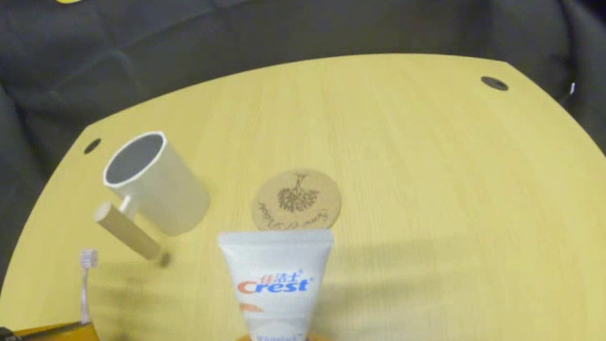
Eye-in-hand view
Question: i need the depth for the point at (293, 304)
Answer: about 9.1 centimeters

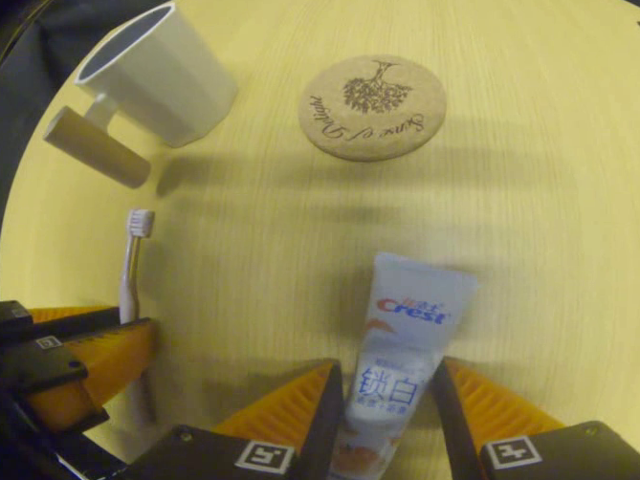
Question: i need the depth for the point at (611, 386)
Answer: about 9.8 centimeters

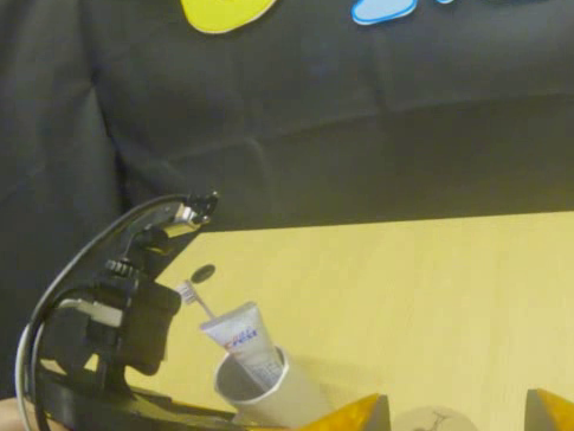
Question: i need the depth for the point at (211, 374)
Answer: about 46.9 centimeters

